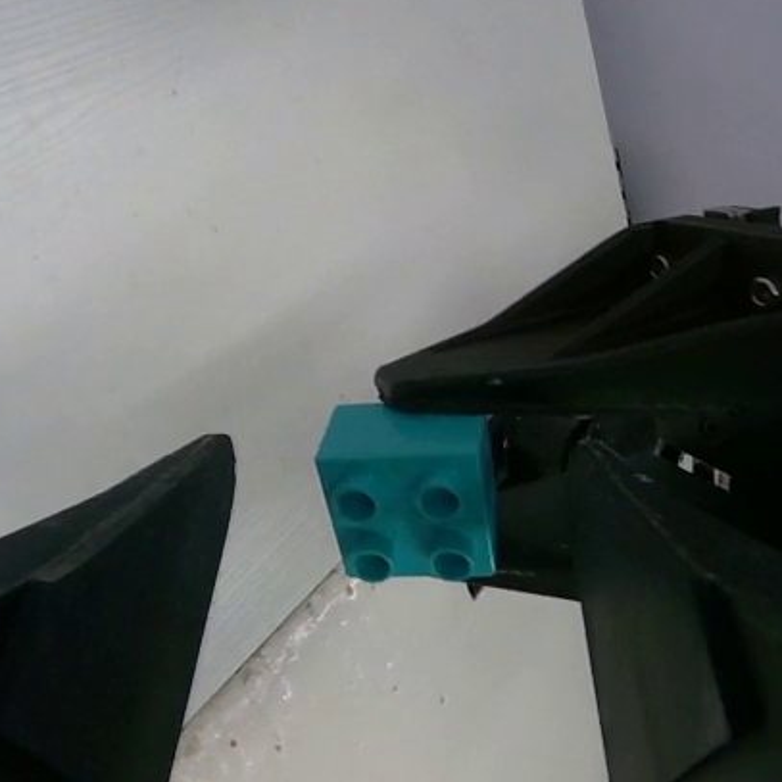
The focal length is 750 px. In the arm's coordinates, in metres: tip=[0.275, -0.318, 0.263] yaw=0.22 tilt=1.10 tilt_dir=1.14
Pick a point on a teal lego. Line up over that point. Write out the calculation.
Teal lego: at (406, 479)
Going straight down, the gripper lands at: (394, 452)
Error right in the picture ≈ -0.005 m
Error up in the picture ≈ -0.003 m
Picture right, in the arm's axes = (cos(yaw), sin(yaw)) = (cos(0.22), sin(0.22)) = (0.976, 0.218)
Picture up, in the arm's axes = (-sin(yaw), cos(yaw)) = (-0.218, 0.976)
Move = error right · picture right + error up · picture up = -0.005 · (0.976, 0.218) + (-0.003) · (-0.218, 0.976) = (-0.004, -0.004) m
Goal = tip + move = (0.275, -0.318) + (-0.004, -0.004) = (0.271, -0.322) m
Length of the move = √((-0.004)² + (-0.004)²) = 0.006 m
Lined up to begin with (within 0.02 m)? 0.006 < 0.02, so yes
